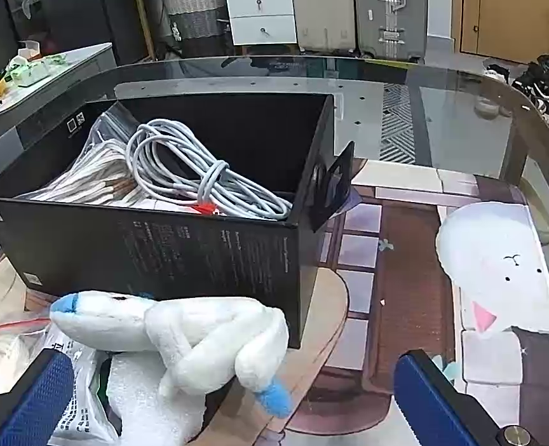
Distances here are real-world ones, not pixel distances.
point-to-point distance pixel (233, 285)–pixel (283, 135): 0.114 metres.
depth of pixel (483, 286): 0.193 metres.
measured depth of pixel (283, 135): 0.233 metres.
depth reading for pixel (236, 275): 0.149 metres.
farthest of pixel (154, 441) and pixel (233, 285): Pixel (233, 285).
